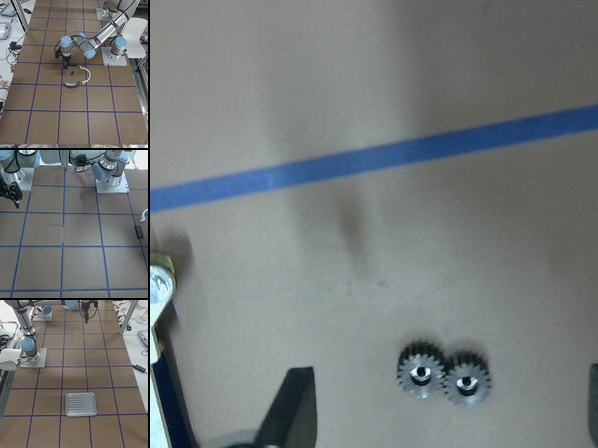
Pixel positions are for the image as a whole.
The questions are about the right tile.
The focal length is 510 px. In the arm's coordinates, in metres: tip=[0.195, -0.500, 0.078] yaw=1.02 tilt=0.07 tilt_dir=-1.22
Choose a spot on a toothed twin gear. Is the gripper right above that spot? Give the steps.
Toothed twin gear: at (438, 375)
Spot straight below the gripper: (445, 307)
Gap right in the picture ≈ -0.003 m
Gap up in the picture ≈ -0.029 m
Picture right, in the arm's axes = (cos(yaw), sin(yaw)) = (cos(1.02), sin(1.02)) = (0.523, 0.852)
Picture up, in the arm's axes = (-sin(yaw), cos(yaw)) = (-0.852, 0.523)
Move = gap right * picture right + gap up * picture up = -0.003 * (0.523, 0.852) + (-0.029) * (-0.852, 0.523) = (0.023, -0.018) m
New position = tip + move = (0.195, -0.500) + (0.023, -0.018) = (0.218, -0.518) m
Length of the move = sqrt(0.023^2 + (-0.018)^2) = 0.029 m
Lined up (within 0.02 m)? 0.029 >= 0.02, so no
